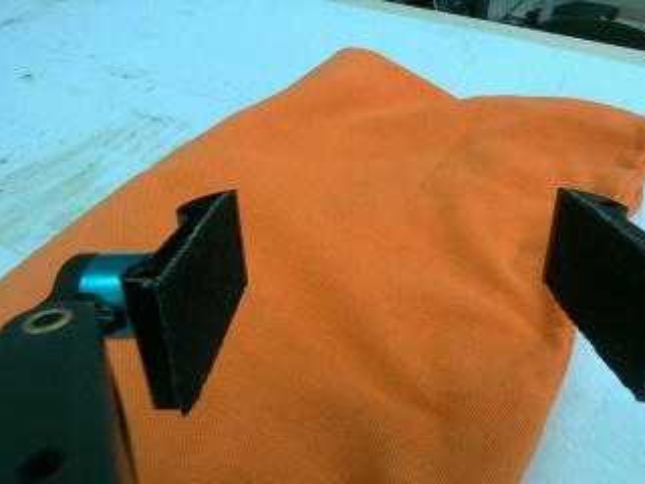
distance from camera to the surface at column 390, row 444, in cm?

roughly 15.1 centimeters

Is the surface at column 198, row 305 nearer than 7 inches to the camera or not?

yes

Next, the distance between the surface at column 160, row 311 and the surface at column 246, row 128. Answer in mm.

roughly 199 millimeters

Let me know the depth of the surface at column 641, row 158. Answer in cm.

roughly 21.7 centimeters

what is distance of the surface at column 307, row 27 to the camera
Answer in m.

roughly 0.400 meters

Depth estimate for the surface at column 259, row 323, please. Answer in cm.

roughly 18.7 centimeters

